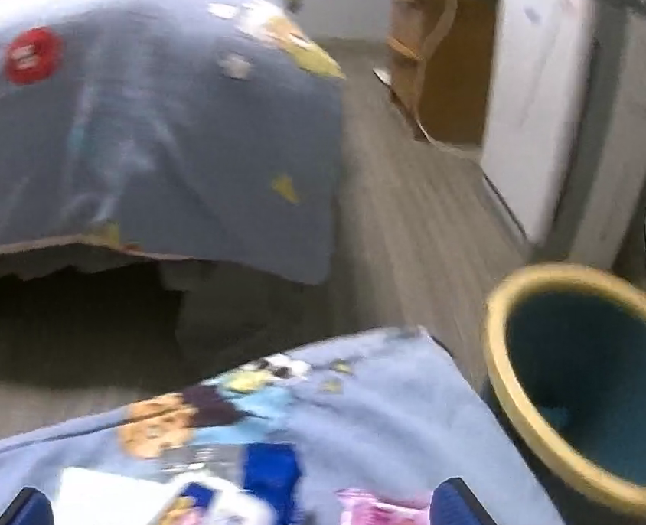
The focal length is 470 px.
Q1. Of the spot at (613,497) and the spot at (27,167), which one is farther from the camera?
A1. the spot at (27,167)

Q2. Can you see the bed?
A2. yes

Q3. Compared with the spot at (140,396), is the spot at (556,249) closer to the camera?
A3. no

